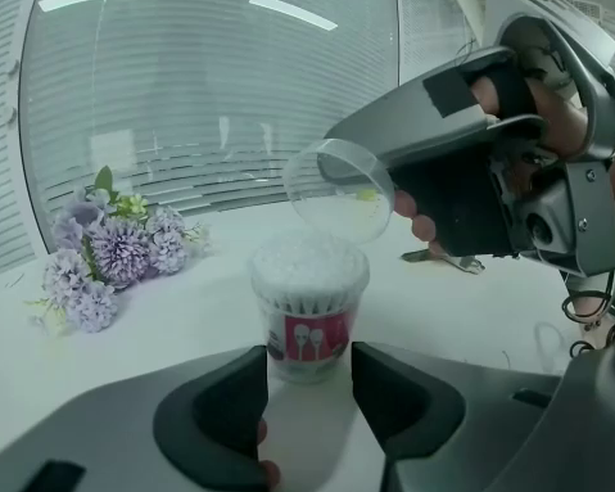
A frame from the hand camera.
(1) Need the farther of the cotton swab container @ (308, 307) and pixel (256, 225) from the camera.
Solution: pixel (256, 225)
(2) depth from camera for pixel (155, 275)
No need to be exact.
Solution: 180 mm
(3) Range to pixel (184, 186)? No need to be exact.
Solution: 358 mm
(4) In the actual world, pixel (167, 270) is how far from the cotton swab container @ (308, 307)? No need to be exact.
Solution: 178 mm
